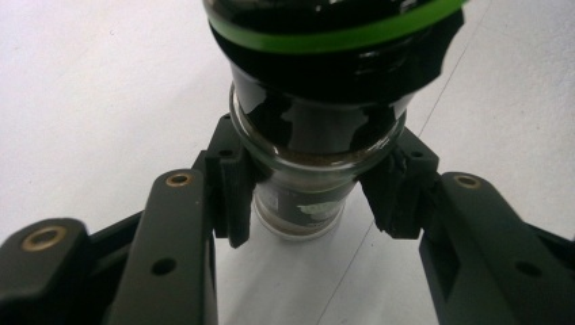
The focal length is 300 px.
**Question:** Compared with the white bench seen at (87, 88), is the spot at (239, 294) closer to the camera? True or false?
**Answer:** True.

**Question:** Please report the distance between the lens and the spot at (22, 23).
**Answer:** Looking through the camera, the spot at (22, 23) is about 18.6 cm away.

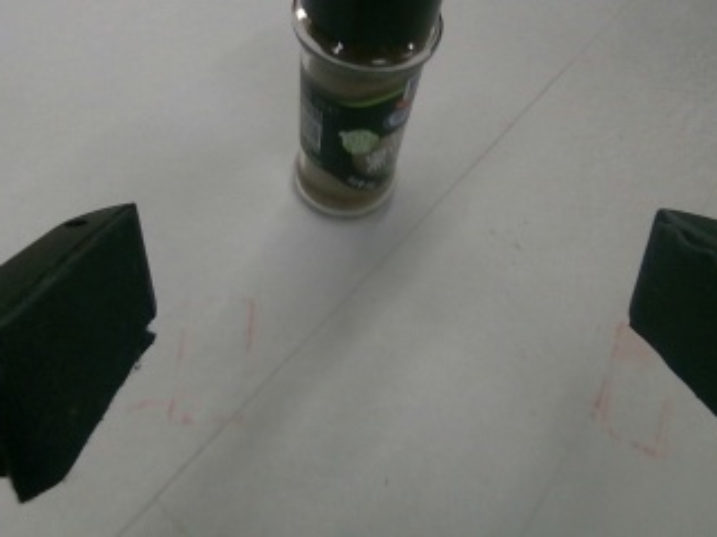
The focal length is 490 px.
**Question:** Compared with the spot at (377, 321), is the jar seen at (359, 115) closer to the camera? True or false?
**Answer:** True.

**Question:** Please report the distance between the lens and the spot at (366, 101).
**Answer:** Looking through the camera, the spot at (366, 101) is about 13.8 cm away.

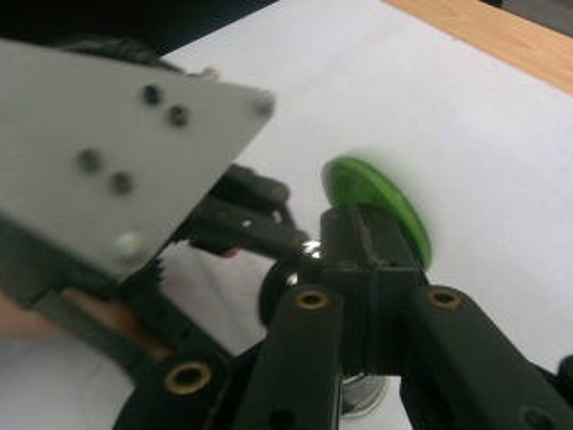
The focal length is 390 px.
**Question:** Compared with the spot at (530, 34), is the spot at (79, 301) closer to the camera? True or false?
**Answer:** True.

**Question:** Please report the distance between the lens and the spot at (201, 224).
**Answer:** Looking through the camera, the spot at (201, 224) is about 13.9 cm away.

